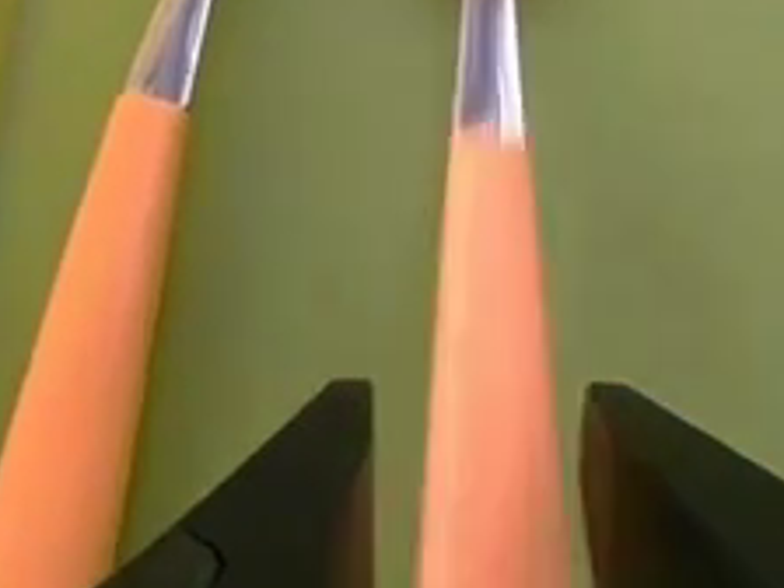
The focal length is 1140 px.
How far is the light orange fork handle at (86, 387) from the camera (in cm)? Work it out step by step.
True size: about 1.4 cm
Endpoints: (29, 370), (139, 404)
Size in the image = sqrt((139 - 29)^2 + (404 - 370)^2) = 115 px
Depth = focal length * true size / size in the image = 1140 * 1.4 / 115 = 13.9 cm
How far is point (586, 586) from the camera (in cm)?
13.8
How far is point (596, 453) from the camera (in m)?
0.099
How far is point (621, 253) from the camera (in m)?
0.149
